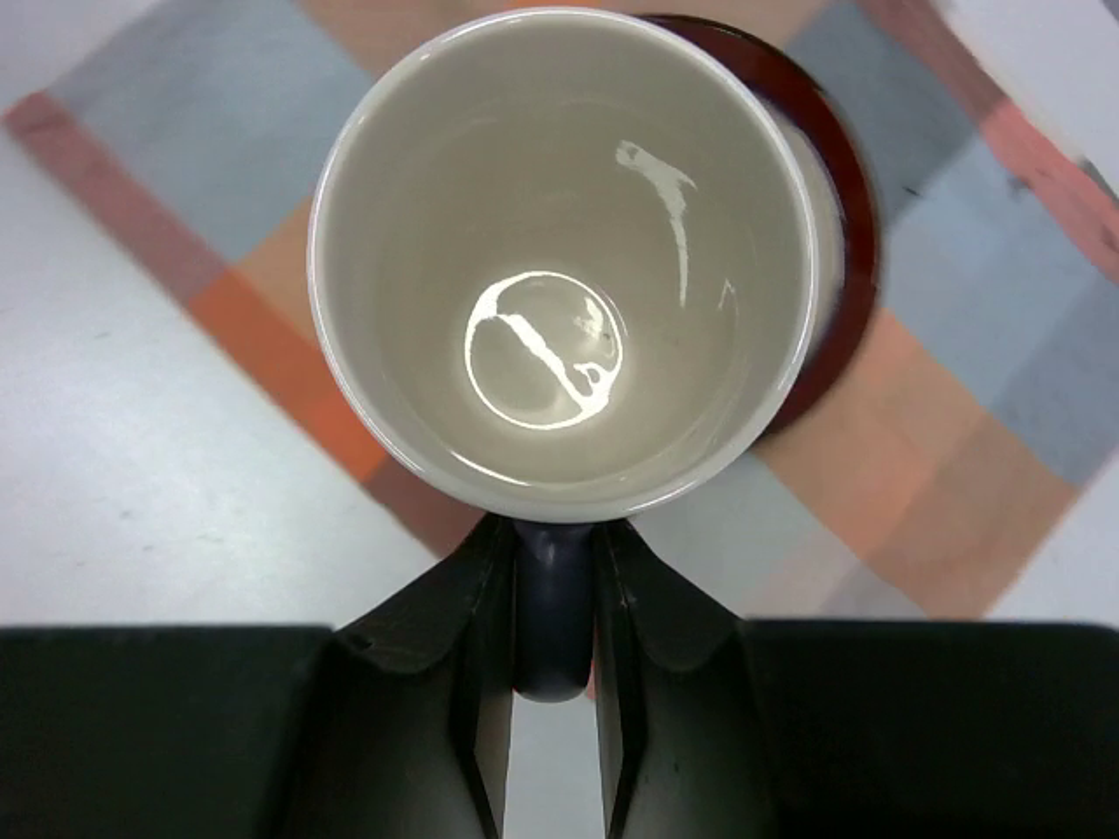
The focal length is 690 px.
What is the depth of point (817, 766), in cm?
3.0
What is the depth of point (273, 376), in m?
0.297
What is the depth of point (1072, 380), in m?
0.364
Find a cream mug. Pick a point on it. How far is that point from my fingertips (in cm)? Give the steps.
Where the fingertips would meet: pixel (553, 513), depth ≈ 14.9 cm
Cream mug: pixel (560, 261), depth ≈ 14.6 cm
Ahead = object depth − fingertip depth = 14.6 − 14.9 = -0.3 cm
Right of the fingertips ≈ 0.1 cm
Down from the fingertips ≈ -5.4 cm
Total distance = √(ahead² + right² + down²) = √((-0.3)² + 0.1² + (-5.4)²) = 5.4 cm
